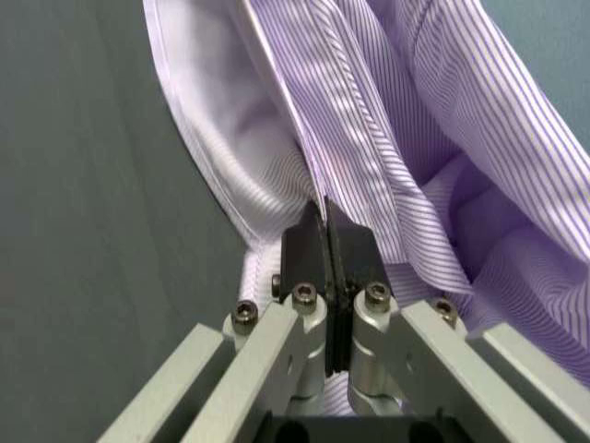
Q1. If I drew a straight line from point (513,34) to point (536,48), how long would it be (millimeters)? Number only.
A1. 29

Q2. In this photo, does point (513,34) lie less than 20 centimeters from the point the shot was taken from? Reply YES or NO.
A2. NO

